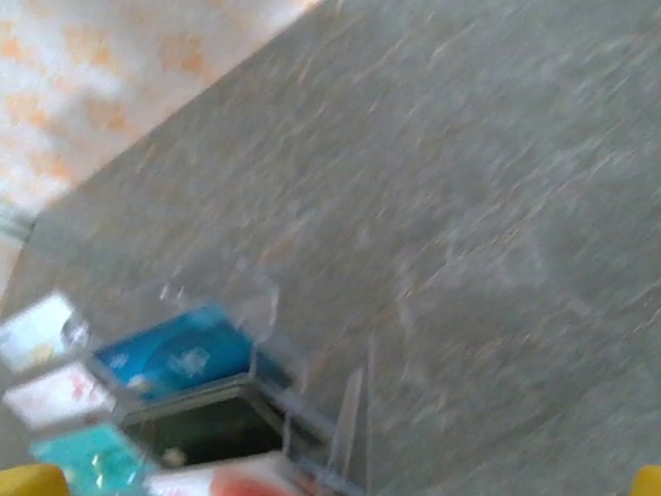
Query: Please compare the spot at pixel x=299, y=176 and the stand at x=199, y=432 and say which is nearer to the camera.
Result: I'd say the stand at x=199, y=432.
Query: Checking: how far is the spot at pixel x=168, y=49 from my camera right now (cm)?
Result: Looks like 57.3 cm.
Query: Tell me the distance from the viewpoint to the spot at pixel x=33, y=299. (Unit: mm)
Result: That's 654 mm.
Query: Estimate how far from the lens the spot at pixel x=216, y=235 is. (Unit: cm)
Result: 43.7 cm or so.
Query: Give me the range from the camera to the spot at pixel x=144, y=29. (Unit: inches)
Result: Looks like 21.9 in.
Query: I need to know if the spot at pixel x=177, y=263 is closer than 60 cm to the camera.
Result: yes
